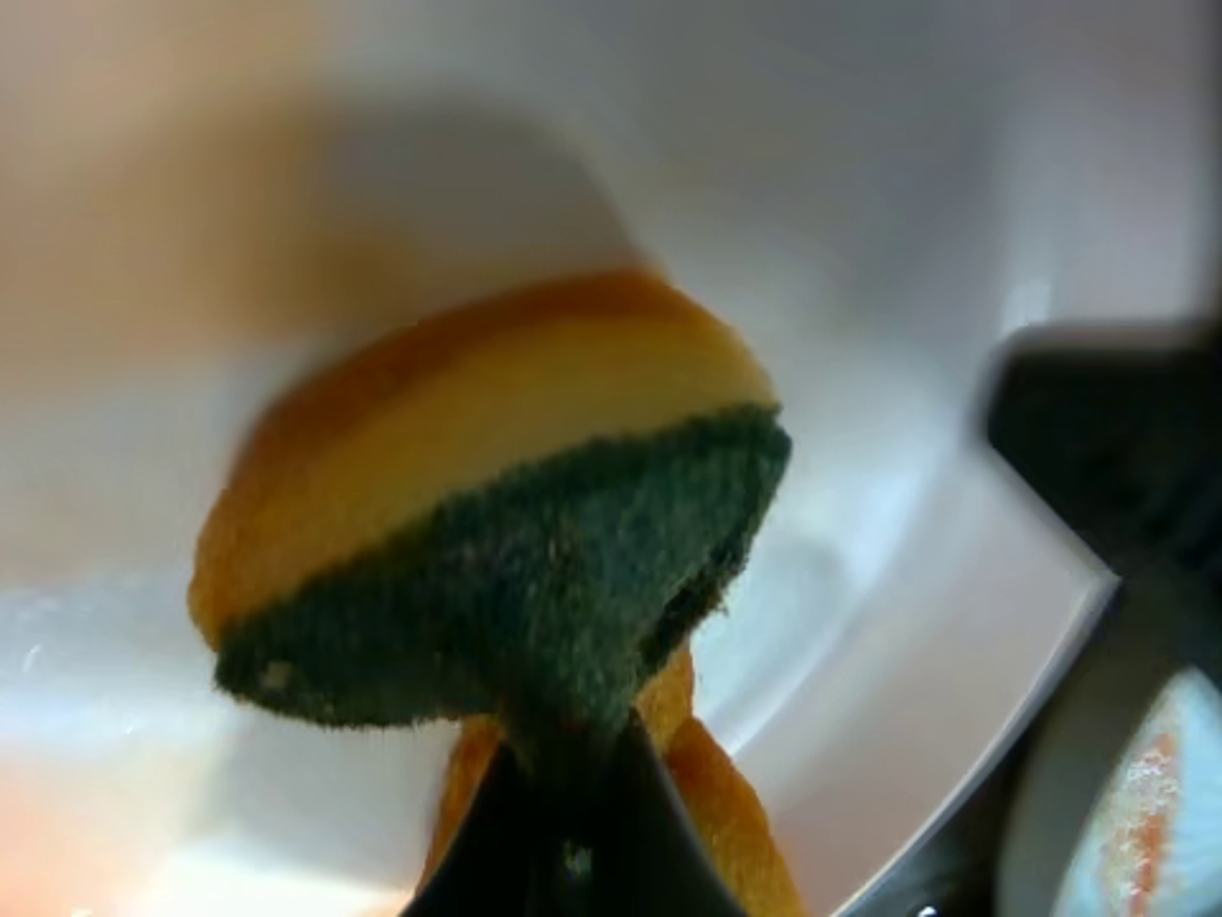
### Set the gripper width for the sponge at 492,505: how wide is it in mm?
47

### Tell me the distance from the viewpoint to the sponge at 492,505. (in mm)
74

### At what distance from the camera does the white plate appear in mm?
100

